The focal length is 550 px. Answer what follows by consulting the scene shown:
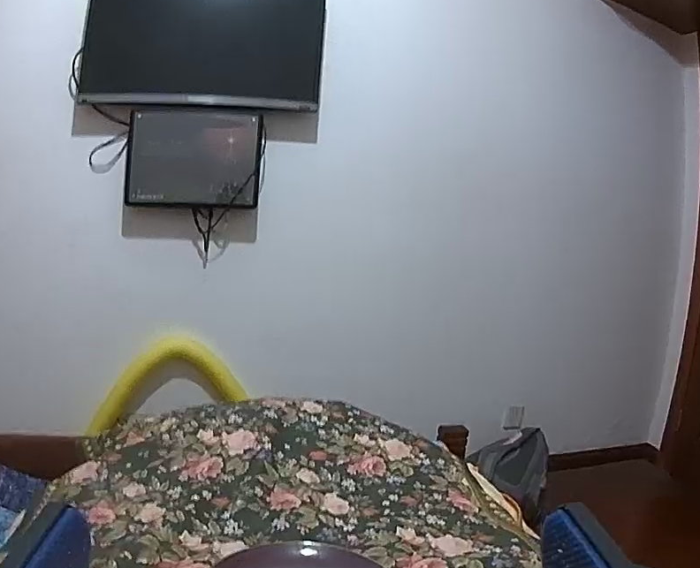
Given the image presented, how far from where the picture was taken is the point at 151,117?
4.791ft

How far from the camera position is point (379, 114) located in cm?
172.4

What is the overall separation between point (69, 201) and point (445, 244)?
1226mm

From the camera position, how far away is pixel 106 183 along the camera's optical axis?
59.69 inches

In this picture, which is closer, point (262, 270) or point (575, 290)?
point (262, 270)

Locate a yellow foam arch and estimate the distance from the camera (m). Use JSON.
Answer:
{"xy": [174, 348], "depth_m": 1.598}

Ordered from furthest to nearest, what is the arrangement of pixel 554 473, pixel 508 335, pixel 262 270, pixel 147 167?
pixel 554 473, pixel 508 335, pixel 262 270, pixel 147 167

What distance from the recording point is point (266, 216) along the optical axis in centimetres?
166.4

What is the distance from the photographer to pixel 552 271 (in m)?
1.981

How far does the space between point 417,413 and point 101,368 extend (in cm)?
109.5

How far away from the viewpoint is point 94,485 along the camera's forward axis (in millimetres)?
698

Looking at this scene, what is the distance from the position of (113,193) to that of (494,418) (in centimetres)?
156.9

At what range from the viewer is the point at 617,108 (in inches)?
78.19

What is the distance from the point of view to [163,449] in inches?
30.74

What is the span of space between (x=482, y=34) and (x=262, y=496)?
1.741 metres

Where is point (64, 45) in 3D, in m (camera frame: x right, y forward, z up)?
(-0.867, 1.421, 0.779)

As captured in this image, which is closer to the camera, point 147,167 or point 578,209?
point 147,167

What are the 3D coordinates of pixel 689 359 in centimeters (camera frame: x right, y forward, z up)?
(151.1, 205.6, -28.2)

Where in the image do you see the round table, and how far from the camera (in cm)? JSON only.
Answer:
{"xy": [228, 464], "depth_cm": 74.5}
